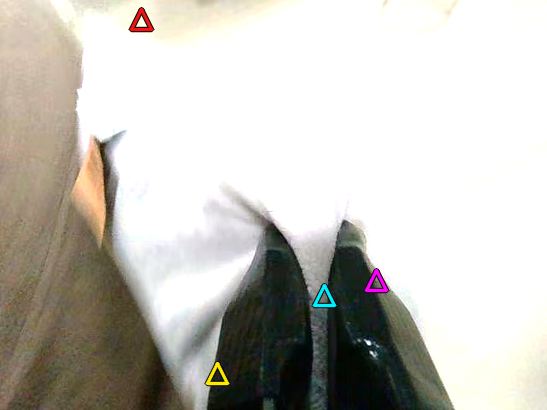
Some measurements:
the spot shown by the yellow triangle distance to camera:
60 mm
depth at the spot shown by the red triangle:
804 mm
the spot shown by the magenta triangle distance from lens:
67 mm
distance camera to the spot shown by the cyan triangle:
69 mm
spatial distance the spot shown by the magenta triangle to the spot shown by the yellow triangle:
33 mm
